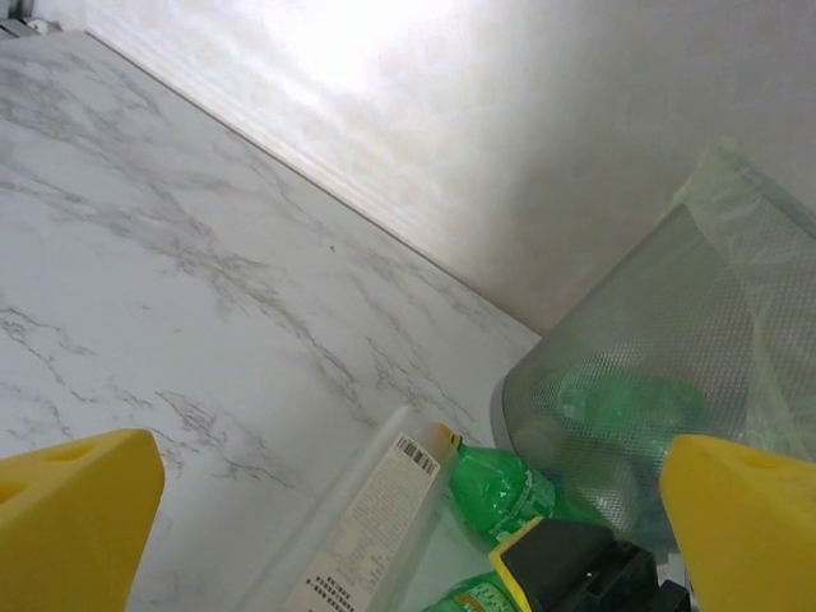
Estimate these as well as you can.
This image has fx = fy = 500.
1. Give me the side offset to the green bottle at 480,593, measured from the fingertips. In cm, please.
Right: 4 cm.
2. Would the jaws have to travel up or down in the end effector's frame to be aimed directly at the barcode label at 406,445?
Down.
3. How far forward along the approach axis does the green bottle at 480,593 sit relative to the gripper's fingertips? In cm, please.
9 cm.
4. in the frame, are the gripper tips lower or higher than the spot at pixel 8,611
Higher.
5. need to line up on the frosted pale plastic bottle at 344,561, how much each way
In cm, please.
Left: 3 cm, down: 15 cm.
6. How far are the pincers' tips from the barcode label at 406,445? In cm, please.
21 cm.
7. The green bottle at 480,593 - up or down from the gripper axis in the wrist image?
Down.
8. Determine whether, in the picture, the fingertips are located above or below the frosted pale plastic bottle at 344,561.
Above.
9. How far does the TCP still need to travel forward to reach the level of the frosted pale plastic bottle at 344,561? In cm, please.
7 cm.
